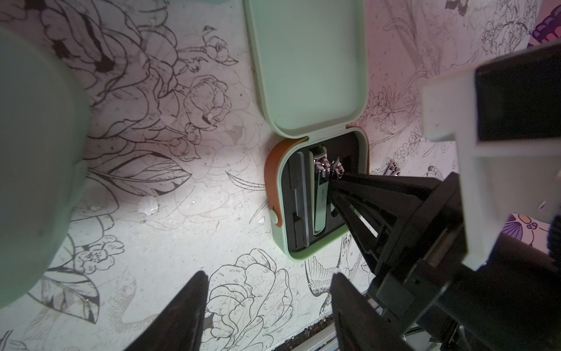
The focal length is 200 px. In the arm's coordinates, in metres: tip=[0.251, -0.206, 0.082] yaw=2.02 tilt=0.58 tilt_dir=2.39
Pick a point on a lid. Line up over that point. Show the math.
Lid: pixel (308, 43)
Spot straight below the gripper: (223, 220)
Offset right in the image ≈ 0.073 m
Offset up in the image ≈ 0.124 m
Image right, in the arm's axes = (cos(yaw), sin(yaw)) = (cos(2.02), sin(2.02)) = (-0.434, 0.901)
Image up, in the arm's axes = (-sin(yaw), cos(yaw)) = (-0.901, -0.434)
Move = offset right × image right + offset up × image up = 0.073 × (-0.434, 0.901) + 0.124 × (-0.901, -0.434) = (-0.143, 0.012) m
Target = tip + move = (0.251, -0.206) + (-0.143, 0.012) = (0.108, -0.194) m
Distance to move = √((-0.143)² + 0.012²) = 0.144 m
Already lined up (within 0.02 m)? 0.144 ≥ 0.02, so no
